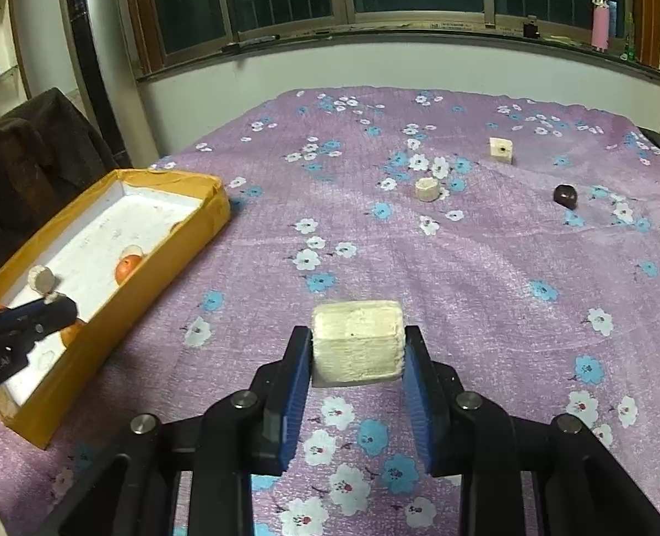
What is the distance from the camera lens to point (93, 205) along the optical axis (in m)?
0.382

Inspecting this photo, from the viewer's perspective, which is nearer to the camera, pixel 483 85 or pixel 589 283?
pixel 589 283

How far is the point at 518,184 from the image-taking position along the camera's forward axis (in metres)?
0.298

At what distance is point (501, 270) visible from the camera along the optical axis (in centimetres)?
23.8

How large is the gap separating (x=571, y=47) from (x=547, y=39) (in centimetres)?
9.5

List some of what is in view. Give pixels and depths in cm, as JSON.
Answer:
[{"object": "larger pale block", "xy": [357, 350], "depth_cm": 10.6}, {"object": "purple floral tablecloth", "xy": [468, 274], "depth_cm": 24.2}]

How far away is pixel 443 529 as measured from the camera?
120mm

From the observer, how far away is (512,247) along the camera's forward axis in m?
0.254

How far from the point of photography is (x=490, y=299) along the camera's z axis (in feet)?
0.722

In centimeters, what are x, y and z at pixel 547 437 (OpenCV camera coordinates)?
(5.0, 4.1, 6.0)

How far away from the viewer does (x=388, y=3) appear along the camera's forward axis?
110.9 centimetres

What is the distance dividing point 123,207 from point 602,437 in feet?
1.790

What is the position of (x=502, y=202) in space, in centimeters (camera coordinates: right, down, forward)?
(16.8, -6.3, 29.6)

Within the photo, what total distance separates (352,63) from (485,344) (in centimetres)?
136.9

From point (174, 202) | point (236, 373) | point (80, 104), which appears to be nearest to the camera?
point (236, 373)

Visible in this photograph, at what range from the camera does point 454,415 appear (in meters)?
0.071

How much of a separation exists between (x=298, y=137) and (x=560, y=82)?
3.623ft

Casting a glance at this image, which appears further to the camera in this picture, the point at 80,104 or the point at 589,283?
the point at 80,104
